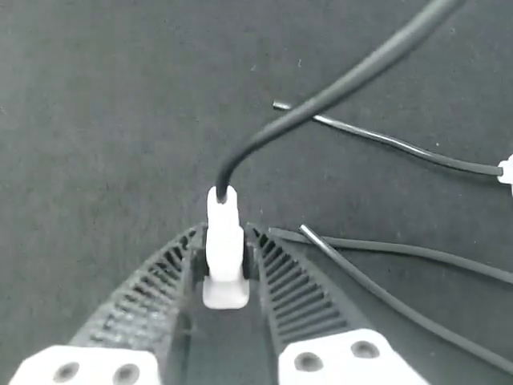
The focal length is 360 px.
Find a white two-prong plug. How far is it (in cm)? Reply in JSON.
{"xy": [225, 249], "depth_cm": 12.0}
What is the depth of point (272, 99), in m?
0.237
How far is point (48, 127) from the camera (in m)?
0.255
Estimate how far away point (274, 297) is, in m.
0.095
